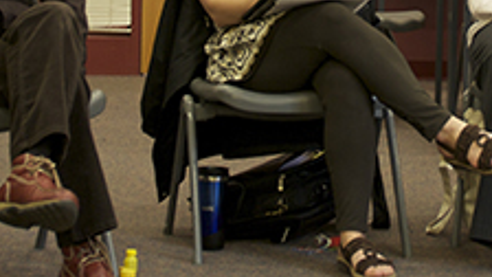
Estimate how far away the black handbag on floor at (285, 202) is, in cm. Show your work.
Endpoints: (223, 196), (333, 196)
Physical span ~ 27.1 cm
Span in pixels = 333 - 223 = 110 px
Focal length ~ 1090 px
Distance from the camera = focal length * physical span / span in pixels = 1090 * 27.1 / 110 = 268.5 cm
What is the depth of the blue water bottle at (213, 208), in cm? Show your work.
Endpoints: (213, 167), (209, 250)
Physical span ~ 20.1 cm
Span in pixels = sqrt((213 - 209)**2 + (250 - 167)**2) = 83 px
Distance from the camera = focal length * physical span / span in pixels = 1090 * 20.1 / 83 = 264.0 cm
